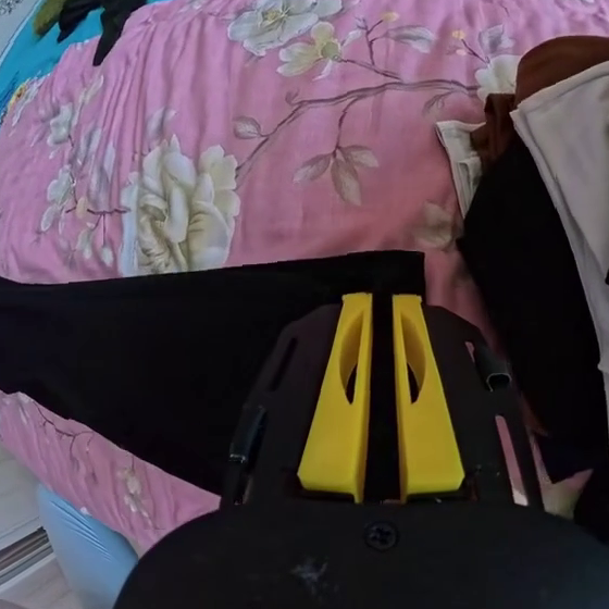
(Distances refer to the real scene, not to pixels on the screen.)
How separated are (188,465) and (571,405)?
0.322 metres

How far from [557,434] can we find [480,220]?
15.2 cm

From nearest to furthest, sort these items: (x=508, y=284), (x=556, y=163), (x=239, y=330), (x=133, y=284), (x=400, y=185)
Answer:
1. (x=556, y=163)
2. (x=508, y=284)
3. (x=400, y=185)
4. (x=239, y=330)
5. (x=133, y=284)

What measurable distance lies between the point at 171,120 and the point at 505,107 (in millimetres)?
330

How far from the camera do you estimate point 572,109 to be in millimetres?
98

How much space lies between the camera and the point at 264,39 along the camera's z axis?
0.851 ft

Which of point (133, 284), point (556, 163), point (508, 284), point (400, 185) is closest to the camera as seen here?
point (556, 163)

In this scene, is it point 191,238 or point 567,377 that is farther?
point 191,238

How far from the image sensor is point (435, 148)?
0.688 ft

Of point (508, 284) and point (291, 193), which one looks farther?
point (291, 193)

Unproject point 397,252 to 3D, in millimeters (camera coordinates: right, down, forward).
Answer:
(67, -38, 214)

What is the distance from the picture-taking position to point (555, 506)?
6.77 inches

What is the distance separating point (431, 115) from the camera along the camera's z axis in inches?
8.25

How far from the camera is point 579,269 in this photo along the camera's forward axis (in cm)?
10.8

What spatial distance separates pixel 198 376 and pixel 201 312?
0.186 feet

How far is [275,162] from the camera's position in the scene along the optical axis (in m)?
0.253

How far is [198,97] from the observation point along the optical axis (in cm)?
28.5

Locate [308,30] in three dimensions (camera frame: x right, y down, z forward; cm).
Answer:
(-1.5, -27.7, 24.2)

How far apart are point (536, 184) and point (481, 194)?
5.6 cm

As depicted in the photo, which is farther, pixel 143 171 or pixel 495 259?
pixel 143 171

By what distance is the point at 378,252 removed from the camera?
0.219 metres

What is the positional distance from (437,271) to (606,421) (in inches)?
6.02

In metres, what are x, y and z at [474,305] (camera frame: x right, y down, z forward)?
(0.129, 0.001, 0.209)
